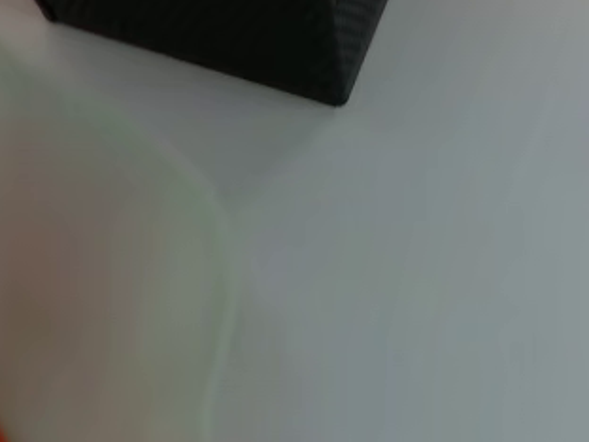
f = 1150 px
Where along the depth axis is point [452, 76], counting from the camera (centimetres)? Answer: 24.2
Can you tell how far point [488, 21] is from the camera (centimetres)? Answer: 24.6
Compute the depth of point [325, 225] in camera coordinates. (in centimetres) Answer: 23.3
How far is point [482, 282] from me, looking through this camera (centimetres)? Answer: 22.4
